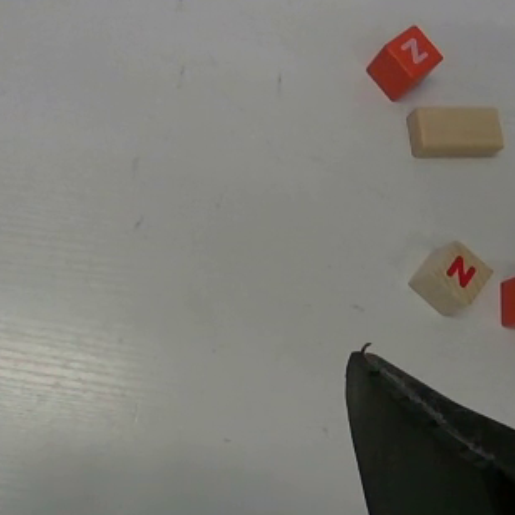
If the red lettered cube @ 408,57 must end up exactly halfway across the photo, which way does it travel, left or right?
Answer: left
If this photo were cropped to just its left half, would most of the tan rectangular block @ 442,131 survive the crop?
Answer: no
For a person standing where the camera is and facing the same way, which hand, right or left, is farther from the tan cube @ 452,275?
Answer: left
